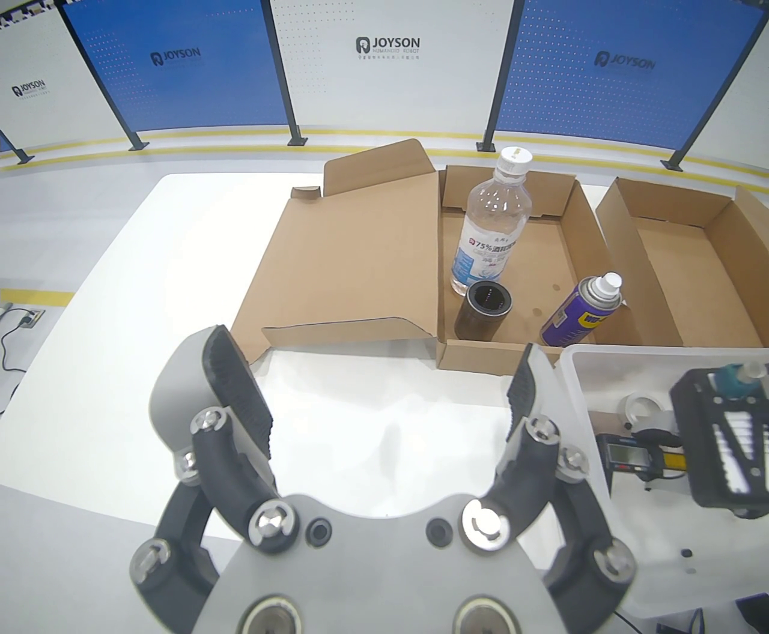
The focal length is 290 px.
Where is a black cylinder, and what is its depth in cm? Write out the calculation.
Position in the image: (481, 311)
Endpoints: (462, 303), (502, 321)
Span in the image = sqrt((502 - 462)^2 + (321 - 303)^2) = 44 px
Real span: about 4.6 cm
Distance = focal length * real span / span in the image = 290 * 4.6 / 44 = 30.3 cm
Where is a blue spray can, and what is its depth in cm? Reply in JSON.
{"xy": [579, 311], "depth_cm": 29.5}
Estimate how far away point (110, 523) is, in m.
0.27
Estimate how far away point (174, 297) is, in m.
0.42
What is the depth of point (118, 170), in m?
2.22
